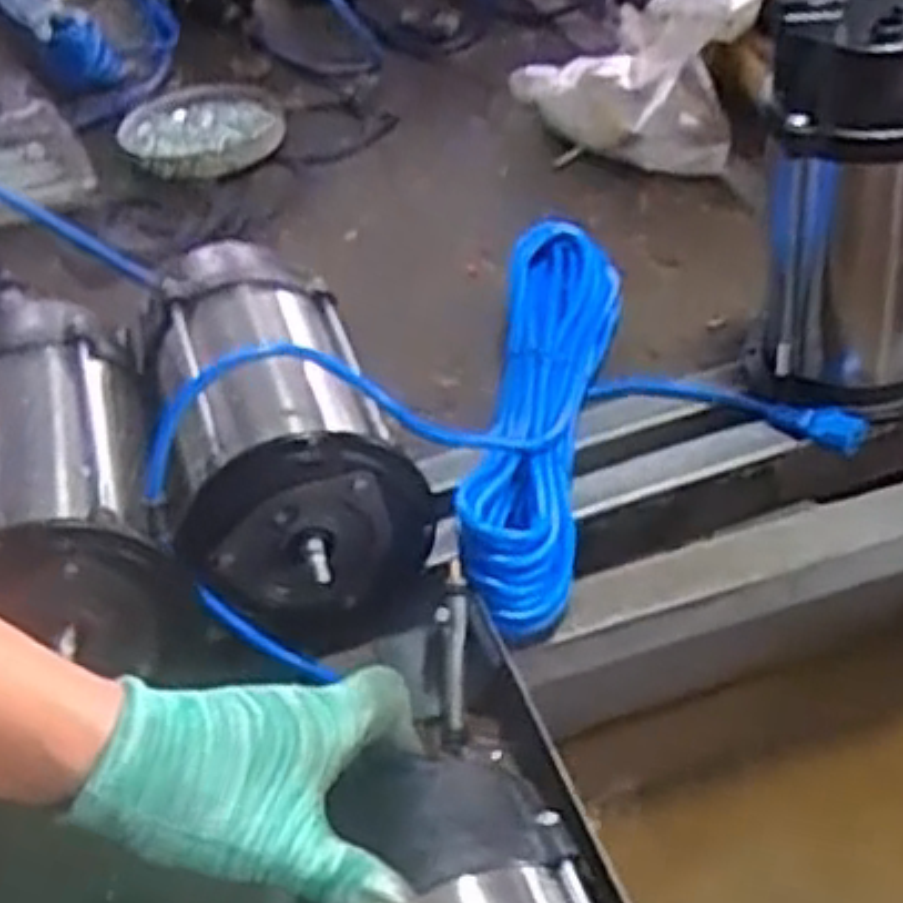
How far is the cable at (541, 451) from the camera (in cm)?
87.7
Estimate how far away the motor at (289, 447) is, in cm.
83.1
